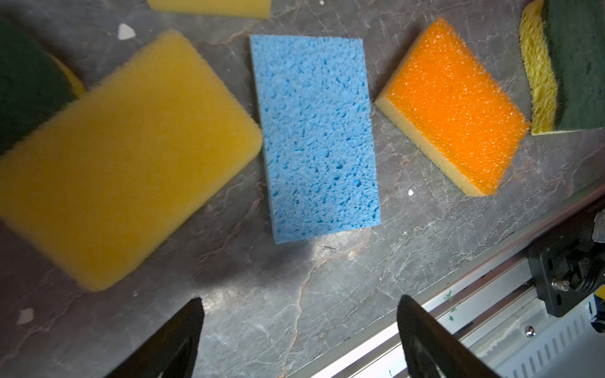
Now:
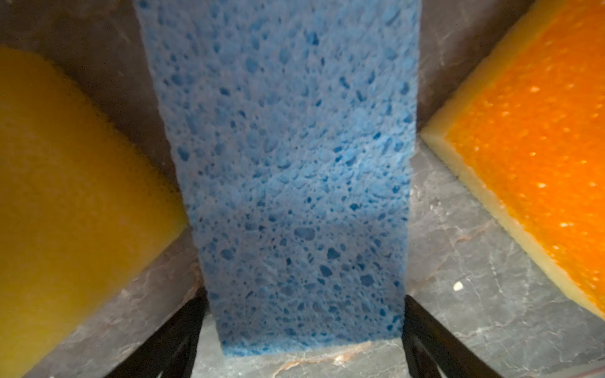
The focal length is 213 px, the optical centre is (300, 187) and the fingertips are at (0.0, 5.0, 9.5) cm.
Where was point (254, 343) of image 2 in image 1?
[297, 229]
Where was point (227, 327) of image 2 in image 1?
[281, 217]
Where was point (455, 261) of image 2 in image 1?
[405, 175]
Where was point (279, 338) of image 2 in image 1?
[312, 224]
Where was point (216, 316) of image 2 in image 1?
[275, 208]
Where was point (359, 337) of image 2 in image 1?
[357, 223]
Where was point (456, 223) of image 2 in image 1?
[400, 152]
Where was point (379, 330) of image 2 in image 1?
[368, 217]
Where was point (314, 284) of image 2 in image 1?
[330, 185]
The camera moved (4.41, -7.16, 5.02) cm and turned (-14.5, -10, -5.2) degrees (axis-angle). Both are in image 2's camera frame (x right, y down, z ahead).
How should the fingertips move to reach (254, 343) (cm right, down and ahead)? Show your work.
Match in image 1: (297, 229)
Lens distortion: small
With the camera's turn undone = (297, 229) rotated by (14.5, 10, 5.2) degrees = (333, 176)
Parallax in y = 176 - 343 = -167 px
Pixels from centre = 176 - 187 = -11 px
Depth = (focal length * move down - pixels from centre * move ahead) / parallax = (213 * (-7.16) - (-11) * 5.02) / (-167) = (-1525.08 - (-55.22)) / (-167) = -1469.86 / (-167) = 8.8 cm
Right of the camera ~ -1.9 cm
Down from the camera ~ 6.0 cm
Offset = (right, down, depth) - fingertips = (-1.9, 6.0, 8.8) - (0.0, 5.0, 9.5) = (-1.9, 1.0, -0.7) cm
Is that point where the fingertips would close? yes
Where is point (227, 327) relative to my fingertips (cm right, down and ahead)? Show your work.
Match in image 1: (281, 217)
Lens distortion: small
With the camera's turn undone = (281, 217) rotated by (14.5, 10, 5.2) degrees = (318, 163)
Parallax in y = 163 - 327 = -164 px
Pixels from centre = 163 - 187 = -24 px
Depth = (focal length * move down - pixels from centre * move ahead) / parallax = (213 * (-7.16) - (-24) * 5.02) / (-164) = (-1525.08 - (-120.48)) / (-164) = -1404.6 / (-164) = 8.6 cm
Right of the camera ~ -2.9 cm
Down from the camera ~ 5.3 cm
Offset = (right, down, depth) - fingertips = (-2.9, 5.3, 8.6) - (0.0, 5.0, 9.5) = (-2.9, 0.3, -0.9) cm
Is that point where the fingertips would close? maybe
